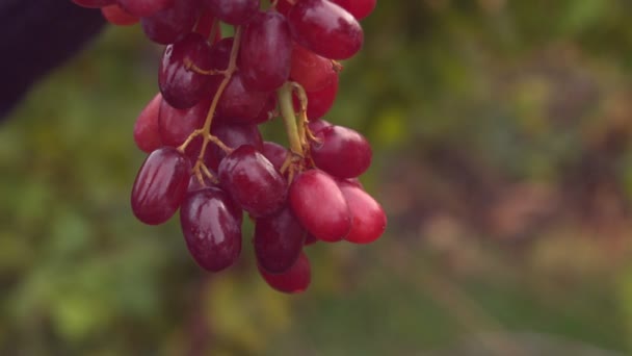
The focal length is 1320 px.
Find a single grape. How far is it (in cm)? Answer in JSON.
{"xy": [211, 228], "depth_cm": 38.6}
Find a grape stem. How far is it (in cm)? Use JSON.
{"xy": [211, 116], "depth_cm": 39.1}
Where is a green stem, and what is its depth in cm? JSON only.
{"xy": [289, 118], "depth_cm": 38.5}
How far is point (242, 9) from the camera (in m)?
0.370
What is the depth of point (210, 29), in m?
0.407
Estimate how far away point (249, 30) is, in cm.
37.9
